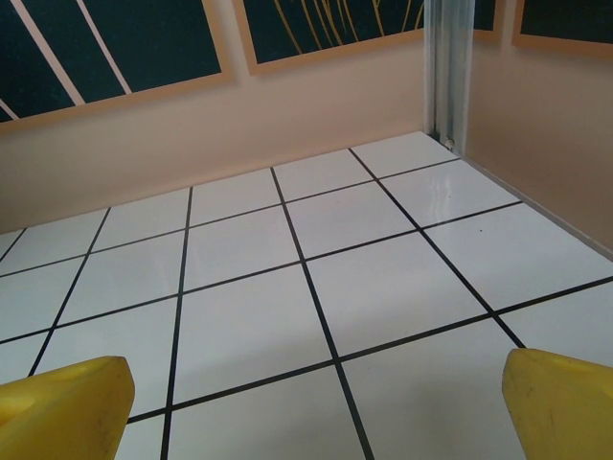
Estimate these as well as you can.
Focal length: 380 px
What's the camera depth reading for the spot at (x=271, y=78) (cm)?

approx. 45.3 cm

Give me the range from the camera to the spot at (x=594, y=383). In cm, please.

approx. 7.0 cm

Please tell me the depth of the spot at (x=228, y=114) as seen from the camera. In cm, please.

approx. 46.5 cm

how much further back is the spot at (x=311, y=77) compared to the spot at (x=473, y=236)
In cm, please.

approx. 16.8 cm

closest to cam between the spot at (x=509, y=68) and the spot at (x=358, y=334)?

the spot at (x=358, y=334)

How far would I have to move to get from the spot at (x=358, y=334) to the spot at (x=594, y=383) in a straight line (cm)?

approx. 16.9 cm

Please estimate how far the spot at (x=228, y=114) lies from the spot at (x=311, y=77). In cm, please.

approx. 11.2 cm

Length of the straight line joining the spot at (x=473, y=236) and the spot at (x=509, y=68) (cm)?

approx. 21.1 cm

